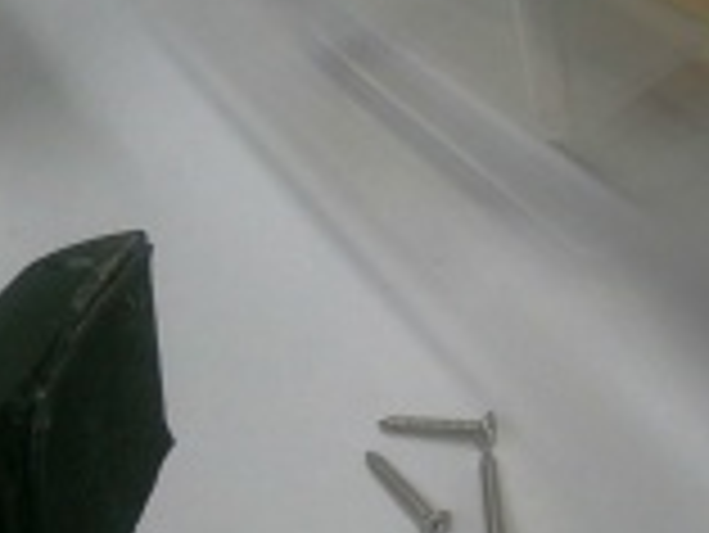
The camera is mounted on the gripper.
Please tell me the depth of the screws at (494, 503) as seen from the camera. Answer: Roughly 18.1 centimeters.
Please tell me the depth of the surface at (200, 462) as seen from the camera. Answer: Roughly 20.7 centimeters.
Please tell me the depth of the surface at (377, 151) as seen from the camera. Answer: Roughly 25.9 centimeters.
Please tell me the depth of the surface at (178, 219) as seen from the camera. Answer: Roughly 26.1 centimeters.
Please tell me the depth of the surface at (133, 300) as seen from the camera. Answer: Roughly 9.6 centimeters.
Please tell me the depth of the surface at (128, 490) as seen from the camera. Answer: Roughly 9.1 centimeters.
